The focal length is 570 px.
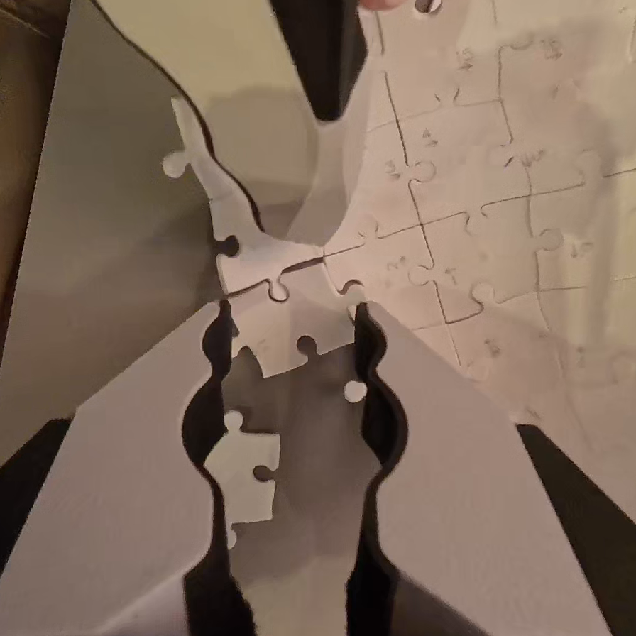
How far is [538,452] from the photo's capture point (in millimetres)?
88

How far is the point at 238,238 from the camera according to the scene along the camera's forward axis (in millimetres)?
158

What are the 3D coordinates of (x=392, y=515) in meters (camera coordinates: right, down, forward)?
(0.010, 0.027, 0.076)

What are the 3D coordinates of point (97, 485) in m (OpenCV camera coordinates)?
(-0.032, 0.024, 0.078)

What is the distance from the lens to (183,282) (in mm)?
161

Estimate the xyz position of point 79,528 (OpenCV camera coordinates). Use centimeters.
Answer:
(-3.1, 2.8, 7.1)

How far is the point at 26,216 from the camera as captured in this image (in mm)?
205

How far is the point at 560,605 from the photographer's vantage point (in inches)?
2.56

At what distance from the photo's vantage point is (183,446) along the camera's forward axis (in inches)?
3.37

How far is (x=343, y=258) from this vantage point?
0.157 metres

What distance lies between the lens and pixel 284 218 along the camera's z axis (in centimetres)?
11.5

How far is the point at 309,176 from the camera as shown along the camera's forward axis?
10.0cm
